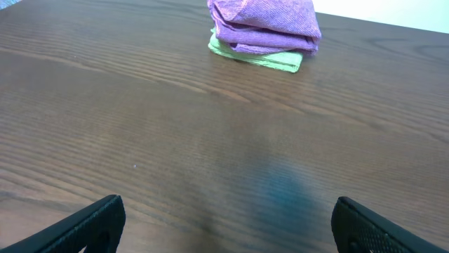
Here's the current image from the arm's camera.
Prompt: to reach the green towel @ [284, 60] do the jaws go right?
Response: yes

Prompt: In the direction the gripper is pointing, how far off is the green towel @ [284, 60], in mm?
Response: 292 millimeters

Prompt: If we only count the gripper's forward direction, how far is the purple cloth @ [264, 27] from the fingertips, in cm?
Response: 27.5 centimeters

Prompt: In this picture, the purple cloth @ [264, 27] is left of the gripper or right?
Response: right

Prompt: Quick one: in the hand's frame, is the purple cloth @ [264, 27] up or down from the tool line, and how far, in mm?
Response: up by 58 millimeters

